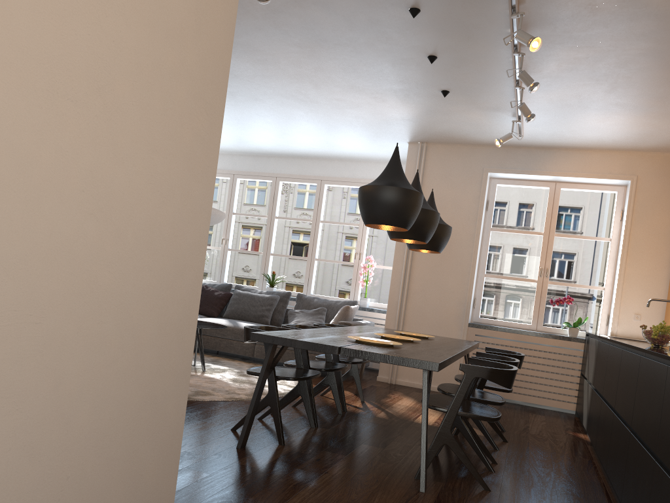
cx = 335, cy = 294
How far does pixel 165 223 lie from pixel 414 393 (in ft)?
16.3

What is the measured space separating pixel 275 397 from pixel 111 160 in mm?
2471

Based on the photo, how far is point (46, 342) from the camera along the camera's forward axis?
118 centimetres

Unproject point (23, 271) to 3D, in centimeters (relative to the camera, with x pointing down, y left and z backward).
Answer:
(-4, 59, -110)

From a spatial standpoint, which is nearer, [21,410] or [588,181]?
[21,410]

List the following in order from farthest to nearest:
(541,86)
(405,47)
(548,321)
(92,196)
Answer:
(548,321), (541,86), (405,47), (92,196)

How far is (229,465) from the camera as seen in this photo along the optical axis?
303 cm

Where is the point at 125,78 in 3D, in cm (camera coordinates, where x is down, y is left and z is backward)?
(-49, 47, -130)

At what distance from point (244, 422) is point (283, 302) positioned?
4183mm

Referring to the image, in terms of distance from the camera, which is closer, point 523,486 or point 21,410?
point 21,410

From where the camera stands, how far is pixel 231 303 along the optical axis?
7.49 meters

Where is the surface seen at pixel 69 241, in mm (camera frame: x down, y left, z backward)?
(-111, 551, -1200)

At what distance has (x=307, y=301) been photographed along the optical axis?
7.37 metres

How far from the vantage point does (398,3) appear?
3580 mm

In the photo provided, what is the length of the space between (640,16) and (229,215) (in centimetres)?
613

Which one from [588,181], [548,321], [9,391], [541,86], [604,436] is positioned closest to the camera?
[9,391]

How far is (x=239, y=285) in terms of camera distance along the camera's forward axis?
7785mm

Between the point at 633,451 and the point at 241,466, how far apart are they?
78.3 inches

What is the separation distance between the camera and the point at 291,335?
3445 millimetres

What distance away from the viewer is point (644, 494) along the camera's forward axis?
8.31 feet

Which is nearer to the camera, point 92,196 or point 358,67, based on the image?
point 92,196

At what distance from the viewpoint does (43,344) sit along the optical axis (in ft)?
3.84

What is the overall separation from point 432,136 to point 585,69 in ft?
7.53
